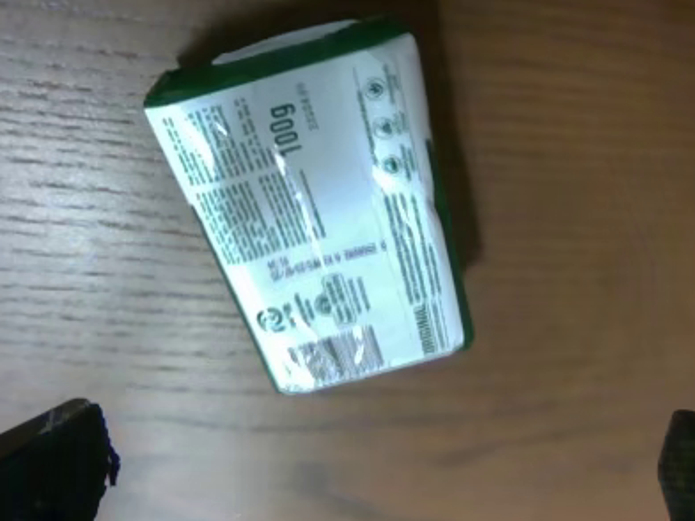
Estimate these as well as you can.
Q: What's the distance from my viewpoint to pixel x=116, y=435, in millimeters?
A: 199 mm, roughly.
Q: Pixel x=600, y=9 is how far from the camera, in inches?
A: Close to 5.4 in.
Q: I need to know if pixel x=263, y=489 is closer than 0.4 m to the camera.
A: Yes.
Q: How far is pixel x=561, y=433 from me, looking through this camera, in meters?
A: Pixel x=561, y=433 sits about 0.219 m away.
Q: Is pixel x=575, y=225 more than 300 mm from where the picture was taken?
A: No.
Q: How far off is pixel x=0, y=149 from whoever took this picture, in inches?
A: Maybe 5.7 in.
